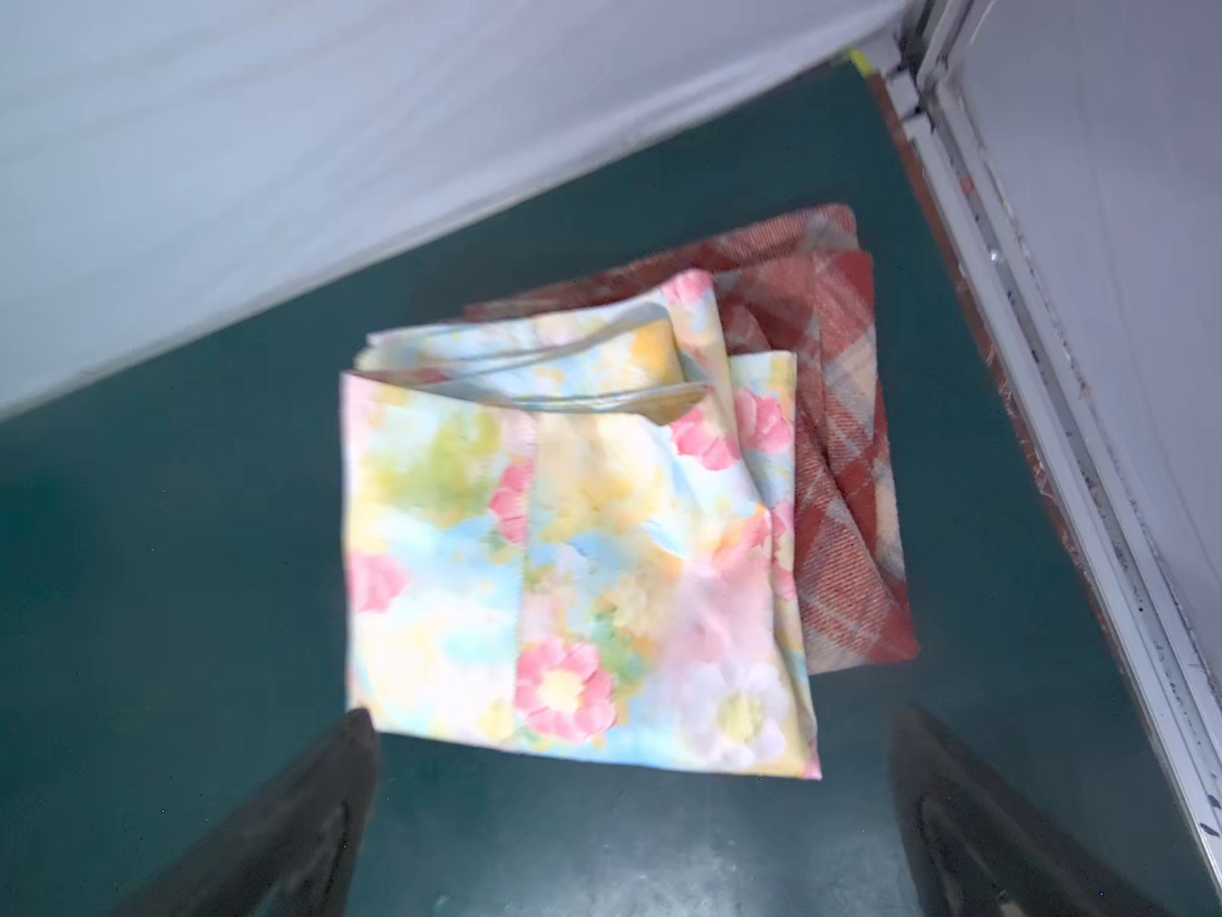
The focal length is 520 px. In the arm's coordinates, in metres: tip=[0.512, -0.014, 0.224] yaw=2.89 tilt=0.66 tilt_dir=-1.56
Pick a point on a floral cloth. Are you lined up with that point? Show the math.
Floral cloth: at (571, 453)
Spot straight below the gripper: (687, 618)
Offset right in the image: about -0.054 m
Offset up in the image: about 0.074 m
Image right, in the arm's axes = (cos(yaw), sin(yaw)) = (cos(2.89), sin(2.89)) = (-0.969, 0.249)
Image up, in the arm's axes = (-sin(yaw), cos(yaw)) = (-0.249, -0.969)
Move = offset right * image right + offset up * image up = -0.054 * (-0.969, 0.249) + 0.074 * (-0.249, -0.969) = (0.034, -0.085) m
New position = tip + move = (0.512, -0.014) + (0.034, -0.085) = (0.546, -0.099) m
Length of the move = sqrt(0.034^2 + (-0.085)^2) = 0.092 m
Lined up (within 0.02 m)? 0.092 >= 0.02, so no
